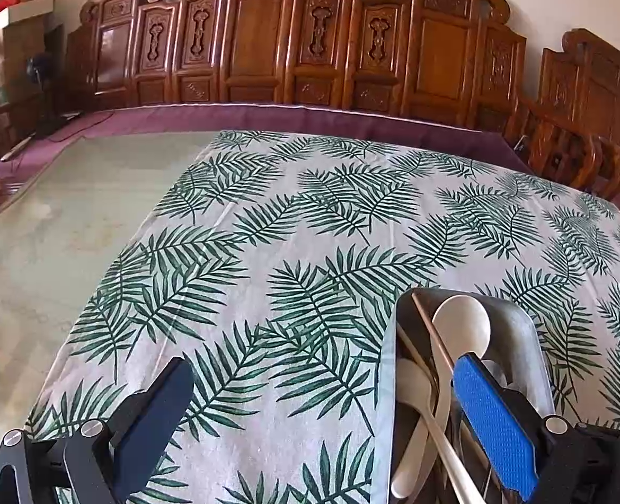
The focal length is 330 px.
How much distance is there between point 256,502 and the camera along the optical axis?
160 mm

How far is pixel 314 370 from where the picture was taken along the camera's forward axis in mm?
241

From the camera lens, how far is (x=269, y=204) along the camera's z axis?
408 mm

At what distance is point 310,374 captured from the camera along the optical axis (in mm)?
237

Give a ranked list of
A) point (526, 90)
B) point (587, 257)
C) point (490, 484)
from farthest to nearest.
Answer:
1. point (526, 90)
2. point (587, 257)
3. point (490, 484)

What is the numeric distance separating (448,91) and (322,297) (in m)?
1.112

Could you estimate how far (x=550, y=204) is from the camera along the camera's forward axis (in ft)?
1.590

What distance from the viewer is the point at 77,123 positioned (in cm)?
106.3

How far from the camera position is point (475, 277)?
1.069 ft

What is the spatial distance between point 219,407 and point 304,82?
3.835ft

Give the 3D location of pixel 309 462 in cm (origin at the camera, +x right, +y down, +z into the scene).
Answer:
(-0.2, 14.0, 18.4)

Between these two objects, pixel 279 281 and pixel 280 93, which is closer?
pixel 279 281

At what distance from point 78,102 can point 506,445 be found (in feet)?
6.059

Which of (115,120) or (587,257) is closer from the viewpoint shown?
(587,257)

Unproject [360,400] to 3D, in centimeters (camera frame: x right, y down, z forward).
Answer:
(3.6, 11.0, 22.2)

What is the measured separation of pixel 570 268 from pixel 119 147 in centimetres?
82.4

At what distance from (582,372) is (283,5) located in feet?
4.411

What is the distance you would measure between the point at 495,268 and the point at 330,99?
0.994 meters

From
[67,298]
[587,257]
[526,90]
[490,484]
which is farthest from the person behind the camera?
[526,90]

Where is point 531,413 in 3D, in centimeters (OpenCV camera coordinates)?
(6.2, 4.5, 6.8)

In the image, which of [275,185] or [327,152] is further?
[327,152]

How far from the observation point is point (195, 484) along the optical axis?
0.165m

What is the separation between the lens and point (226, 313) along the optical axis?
0.277m
